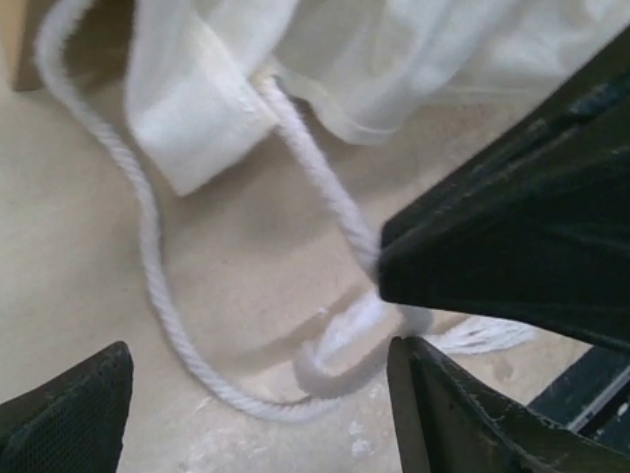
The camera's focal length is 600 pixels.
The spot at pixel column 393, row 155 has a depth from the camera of 28.6 cm.
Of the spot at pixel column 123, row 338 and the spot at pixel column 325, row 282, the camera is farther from the spot at pixel column 325, row 282.
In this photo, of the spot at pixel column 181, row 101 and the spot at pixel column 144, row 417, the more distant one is the spot at pixel column 144, row 417.
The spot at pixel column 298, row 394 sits 24.3 cm from the camera.
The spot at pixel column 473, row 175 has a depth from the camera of 10.9 cm.
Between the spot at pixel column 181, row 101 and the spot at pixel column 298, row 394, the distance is 13.3 cm.
